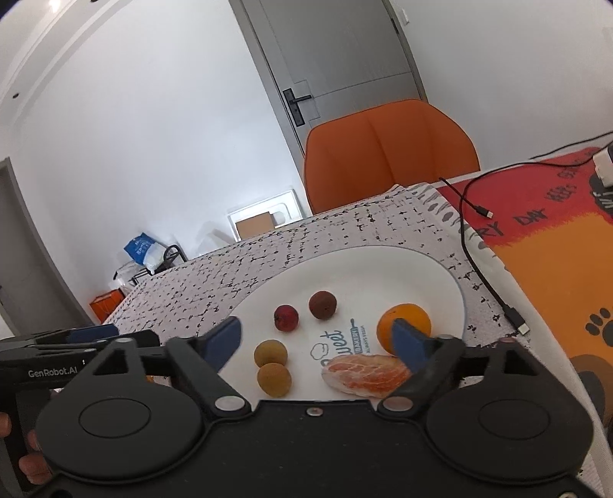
As seen in the photo, which lies farther from the camera: the surface at (x=408, y=262) or the surface at (x=441, y=137)? Answer in a sentence. -> Checking the surface at (x=408, y=262) against the surface at (x=441, y=137), the farther from the camera turns out to be the surface at (x=441, y=137).
So how far is the surface at (x=487, y=265) from the red-orange mat located at (x=556, y=249)? No need to be exact. Answer in a sentence. -> The direct distance between the surface at (x=487, y=265) and the red-orange mat located at (x=556, y=249) works out to 4 inches.
What's the camera depth reading for the white plate located at (x=382, y=260)? No need to be exact. Answer in a sentence. -> The white plate located at (x=382, y=260) sits 10 inches from the camera.
I want to know how far the surface at (x=372, y=363) is from the camera. No need to be exact. Answer in a sentence. -> The estimated depth of the surface at (x=372, y=363) from the camera is 7 inches.
Give me the depth of the red-orange mat located at (x=556, y=249). No need to be exact. Answer in a sentence. -> The red-orange mat located at (x=556, y=249) has a depth from the camera of 9 inches.
how far between the white plate located at (x=382, y=260) and the surface at (x=408, y=262)
No need to be exact. Answer in a sentence. -> The Euclidean distance from the white plate located at (x=382, y=260) to the surface at (x=408, y=262) measures 1 inch.
